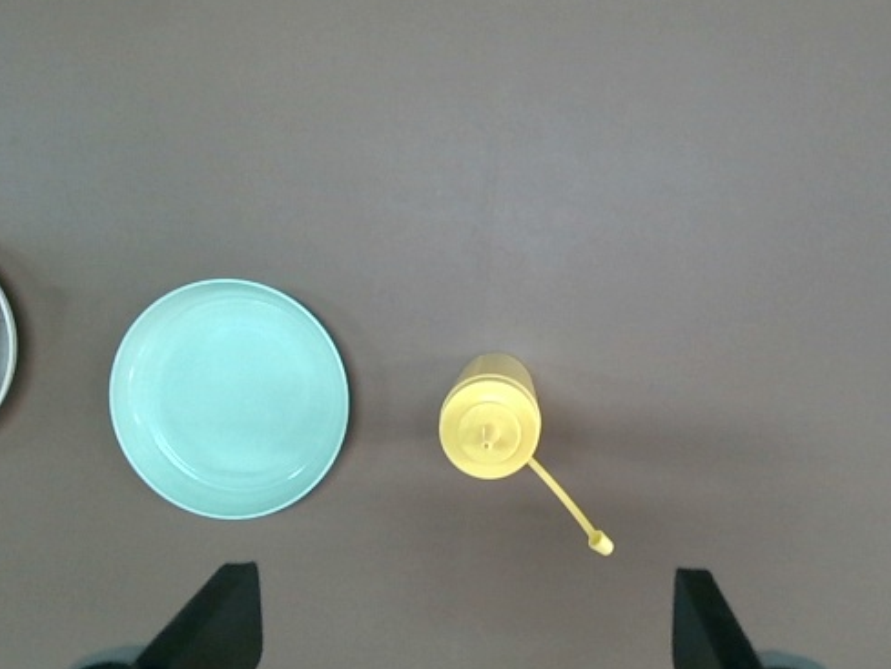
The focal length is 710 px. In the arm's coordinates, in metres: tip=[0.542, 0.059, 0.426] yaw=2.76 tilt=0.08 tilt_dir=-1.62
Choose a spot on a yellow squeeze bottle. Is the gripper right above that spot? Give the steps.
Yellow squeeze bottle: pixel (489, 421)
Where the gripper would land: (510, 413)
Error right in the picture ≈ -0.013 m
Error up in the picture ≈ -0.005 m
Picture right, in the arm's axes = (cos(yaw), sin(yaw)) = (cos(2.76), sin(2.76)) = (-0.928, 0.372)
Picture up, in the arm's axes = (-sin(yaw), cos(yaw)) = (-0.372, -0.928)
Move = error right × picture right + error up × picture up = -0.013 × (-0.928, 0.372) + (-0.005) × (-0.372, -0.928) = (0.014, 0.000) m
New position = tip + move = (0.542, 0.059) + (0.014, 0.000) = (0.556, 0.059) m
Length of the move = √(0.014² + 0.000²) = 0.014 m
Lined up (within 0.02 m)? 0.014 < 0.02, so yes
